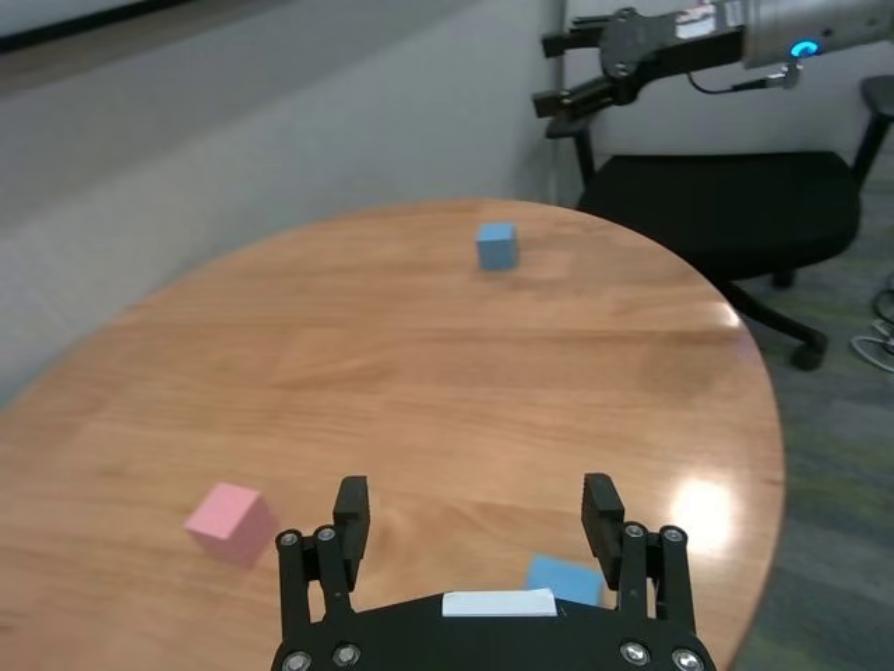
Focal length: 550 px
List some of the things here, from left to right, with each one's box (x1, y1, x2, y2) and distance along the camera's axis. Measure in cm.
- pink cube: [184, 484, 278, 566]; 28.1 cm
- blue cube: [478, 222, 518, 270]; 46.6 cm
- black office chair: [548, 77, 894, 370]; 107.8 cm

